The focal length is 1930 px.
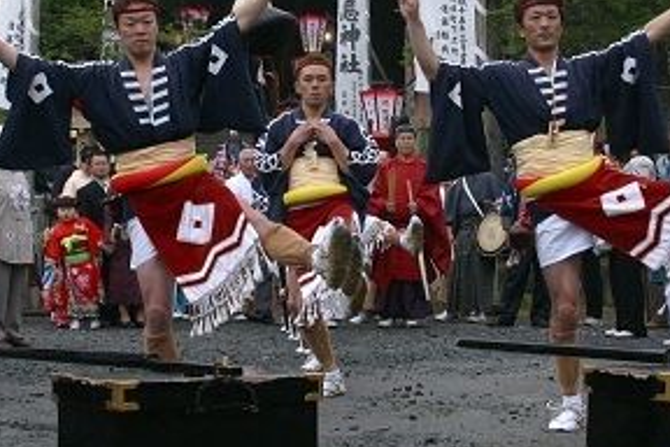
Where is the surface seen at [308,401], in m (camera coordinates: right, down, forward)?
(-0.11, 0.75, 8.12)

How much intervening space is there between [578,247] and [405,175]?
9.99 meters

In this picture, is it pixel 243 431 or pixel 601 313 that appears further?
pixel 601 313

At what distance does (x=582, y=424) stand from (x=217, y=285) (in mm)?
2002

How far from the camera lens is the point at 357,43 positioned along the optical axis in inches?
1106

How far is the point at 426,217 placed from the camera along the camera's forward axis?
64.5 ft

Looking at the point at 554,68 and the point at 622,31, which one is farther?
the point at 622,31

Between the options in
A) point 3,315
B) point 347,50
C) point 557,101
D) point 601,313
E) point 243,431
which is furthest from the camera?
point 347,50

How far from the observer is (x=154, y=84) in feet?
31.5

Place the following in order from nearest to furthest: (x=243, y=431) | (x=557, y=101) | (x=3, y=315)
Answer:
(x=243, y=431)
(x=557, y=101)
(x=3, y=315)

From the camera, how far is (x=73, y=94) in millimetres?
9808

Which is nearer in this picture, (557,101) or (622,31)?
(557,101)

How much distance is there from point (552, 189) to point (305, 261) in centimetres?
140

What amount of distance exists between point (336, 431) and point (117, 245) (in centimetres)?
954

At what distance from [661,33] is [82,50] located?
66.3ft

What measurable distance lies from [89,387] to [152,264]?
186 cm

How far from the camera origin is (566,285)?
9462 mm

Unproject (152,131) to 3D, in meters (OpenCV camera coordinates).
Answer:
(-0.91, -0.46, 9.56)

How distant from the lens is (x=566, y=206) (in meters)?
9.36

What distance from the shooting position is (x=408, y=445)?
9475mm

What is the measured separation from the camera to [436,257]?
783 inches

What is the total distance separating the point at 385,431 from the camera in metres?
10.1

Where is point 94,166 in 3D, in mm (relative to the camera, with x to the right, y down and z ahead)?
(-2498, -593, 20048)
